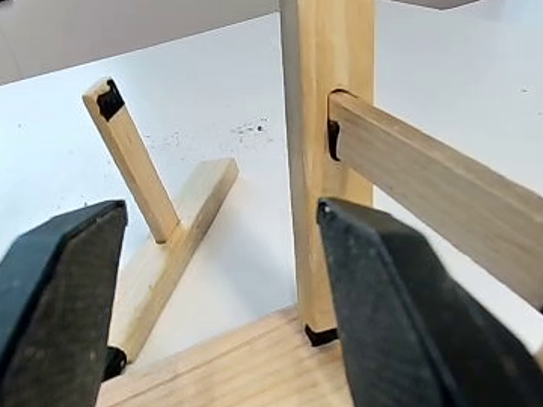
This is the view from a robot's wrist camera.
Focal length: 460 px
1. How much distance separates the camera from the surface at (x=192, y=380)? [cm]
About 22.2 centimeters.
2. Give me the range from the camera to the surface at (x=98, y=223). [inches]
I'd estimate 3.4 inches.
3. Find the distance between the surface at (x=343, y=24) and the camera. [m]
I'd estimate 0.163 meters.
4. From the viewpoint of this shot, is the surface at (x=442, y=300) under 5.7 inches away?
Yes
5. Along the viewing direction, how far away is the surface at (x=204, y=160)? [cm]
It's about 45.5 centimeters away.
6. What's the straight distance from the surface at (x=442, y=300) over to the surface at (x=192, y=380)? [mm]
Roughly 182 millimeters in a straight line.
